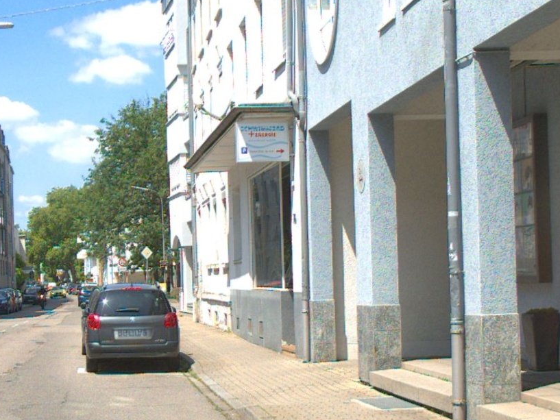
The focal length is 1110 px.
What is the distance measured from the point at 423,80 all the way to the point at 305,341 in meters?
7.13

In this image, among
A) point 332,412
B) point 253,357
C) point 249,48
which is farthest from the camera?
point 249,48

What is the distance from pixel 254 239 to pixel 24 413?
1188 cm

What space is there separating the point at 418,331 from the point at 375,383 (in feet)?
15.9

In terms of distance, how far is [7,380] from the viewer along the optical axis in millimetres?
17940

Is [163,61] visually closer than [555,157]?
No

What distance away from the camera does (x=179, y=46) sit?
134 ft

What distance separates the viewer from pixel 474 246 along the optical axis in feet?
35.0

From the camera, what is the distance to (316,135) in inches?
724

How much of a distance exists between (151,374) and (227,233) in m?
10.6

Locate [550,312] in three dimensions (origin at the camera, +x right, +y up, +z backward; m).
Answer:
(2.97, -1.08, -12.59)

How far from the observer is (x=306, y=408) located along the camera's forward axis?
12698 mm

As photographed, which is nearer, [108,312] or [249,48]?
[108,312]

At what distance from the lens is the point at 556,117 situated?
13.1 meters

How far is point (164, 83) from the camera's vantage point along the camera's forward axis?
4356cm

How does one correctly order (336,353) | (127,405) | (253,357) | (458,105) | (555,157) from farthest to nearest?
(253,357)
(336,353)
(127,405)
(555,157)
(458,105)

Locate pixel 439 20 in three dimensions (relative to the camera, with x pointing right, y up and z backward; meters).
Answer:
(1.60, 1.83, -11.64)

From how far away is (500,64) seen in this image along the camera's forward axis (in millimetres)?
10636

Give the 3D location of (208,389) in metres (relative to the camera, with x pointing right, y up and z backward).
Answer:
(-1.06, -2.55, -16.42)

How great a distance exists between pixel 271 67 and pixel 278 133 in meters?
2.45

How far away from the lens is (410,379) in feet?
43.3

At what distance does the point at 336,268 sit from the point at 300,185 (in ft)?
4.87

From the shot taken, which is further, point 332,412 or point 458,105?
point 332,412
